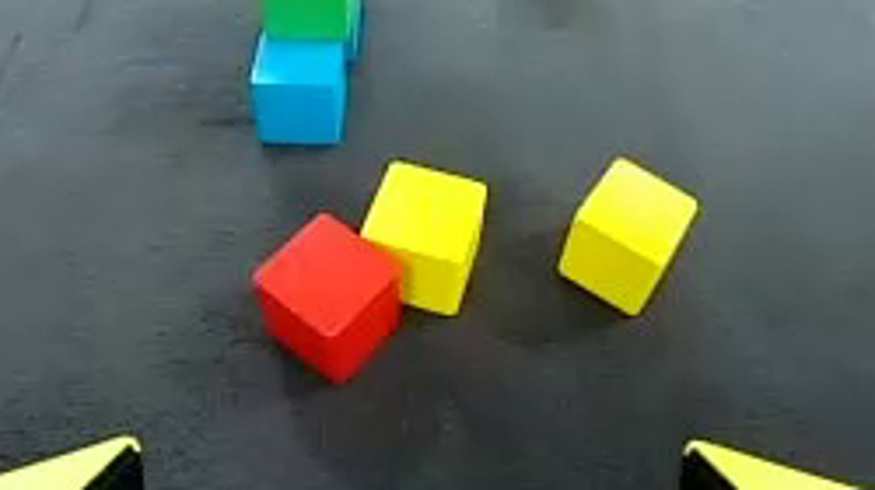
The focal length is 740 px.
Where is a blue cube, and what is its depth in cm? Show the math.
Position in the image: (292, 71)
Opposite edges: (299, 43), (299, 145)
Apparent span = 145 - 43 = 102 px
Actual span ~ 3.6 cm
Distance from the camera = focal length * actual span / apparent span = 740 * 3.6 / 102 = 26.1 cm
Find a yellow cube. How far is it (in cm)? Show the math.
Position in the image: (635, 218)
Opposite edges: (592, 293), (656, 181)
Apparent span = sqrt((656 - 592)**2 + (293 - 181)**2) = 129 px
Actual span ~ 4.0 cm
Distance from the camera = focal length * actual span / apparent span = 740 * 4.0 / 129 = 22.9 cm
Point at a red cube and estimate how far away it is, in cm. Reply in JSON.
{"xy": [323, 288], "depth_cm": 19.6}
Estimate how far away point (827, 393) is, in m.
0.205
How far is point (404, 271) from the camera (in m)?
0.213
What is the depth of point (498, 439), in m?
0.199
